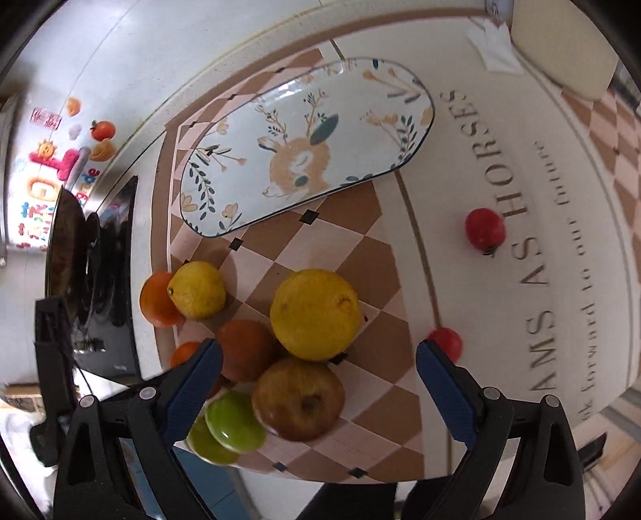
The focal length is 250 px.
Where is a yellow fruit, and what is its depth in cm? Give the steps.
Position in the image: (315, 313)
Endpoints: (283, 346), (347, 282)
Apparent span = √((347 − 283)² + (346 − 282)²) = 91 px
True span ≈ 5.8 cm
Distance = focal length × true span ÷ apparent span = 250 × 5.8 ÷ 91 = 15.9 cm
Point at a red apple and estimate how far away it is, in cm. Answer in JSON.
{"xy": [297, 398], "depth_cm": 14.8}
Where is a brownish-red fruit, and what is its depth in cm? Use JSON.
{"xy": [250, 349], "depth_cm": 17.9}
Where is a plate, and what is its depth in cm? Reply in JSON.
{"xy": [345, 123], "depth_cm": 20.3}
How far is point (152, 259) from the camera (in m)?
0.306
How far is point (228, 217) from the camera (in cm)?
23.6
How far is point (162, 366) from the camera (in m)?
0.279
